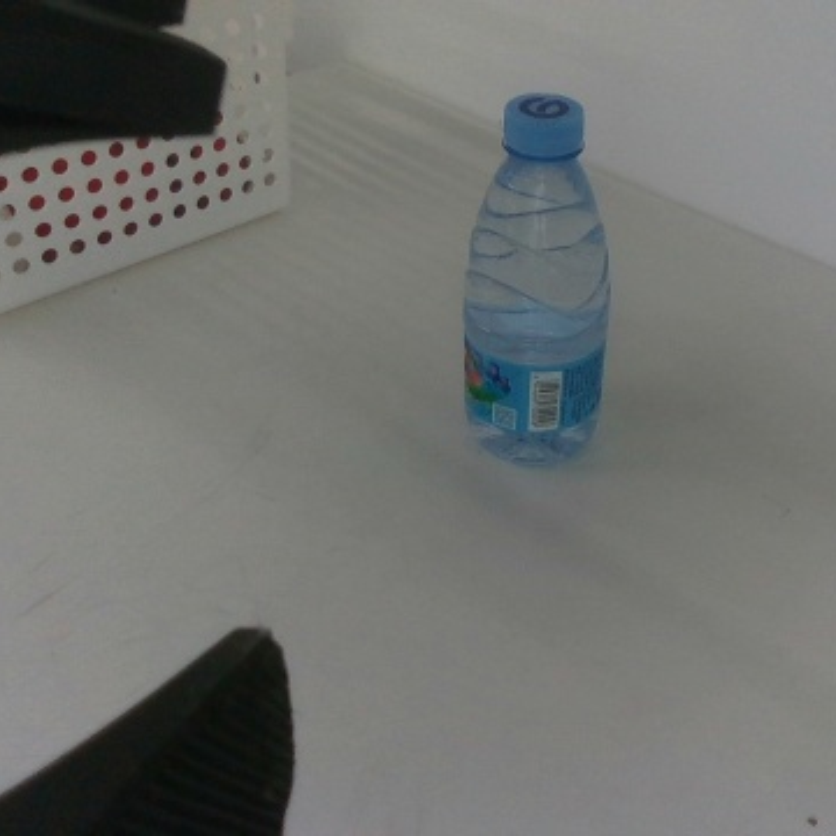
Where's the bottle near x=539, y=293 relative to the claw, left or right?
left
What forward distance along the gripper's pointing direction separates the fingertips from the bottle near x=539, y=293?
12.5 inches
